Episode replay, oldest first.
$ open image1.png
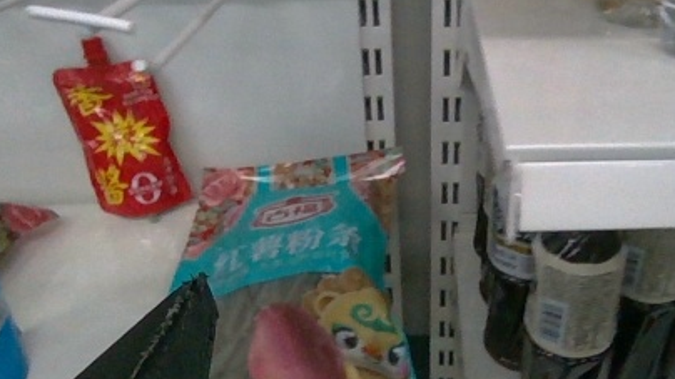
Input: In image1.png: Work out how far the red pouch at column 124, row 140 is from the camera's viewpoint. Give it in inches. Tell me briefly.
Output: I'd estimate 25.0 inches.
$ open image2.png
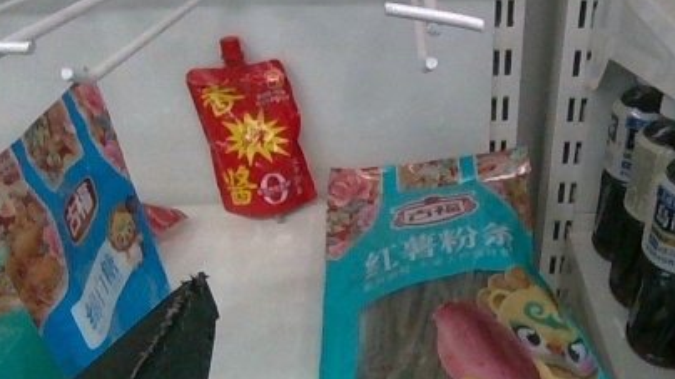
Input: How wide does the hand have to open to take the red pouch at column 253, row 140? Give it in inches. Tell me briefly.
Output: 3.6 inches, roughly.
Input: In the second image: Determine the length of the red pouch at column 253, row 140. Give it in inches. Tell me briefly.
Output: It's 7.1 inches long.
